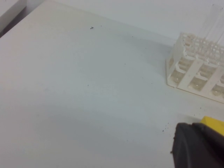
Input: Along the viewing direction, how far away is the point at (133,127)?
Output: 36.2 cm
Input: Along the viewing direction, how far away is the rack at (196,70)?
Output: 43.8 cm
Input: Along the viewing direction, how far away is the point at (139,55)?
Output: 56.0 cm
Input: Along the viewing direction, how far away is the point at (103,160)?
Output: 30.1 cm
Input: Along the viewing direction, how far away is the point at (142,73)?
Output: 50.0 cm
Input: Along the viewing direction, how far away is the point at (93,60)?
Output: 49.3 cm
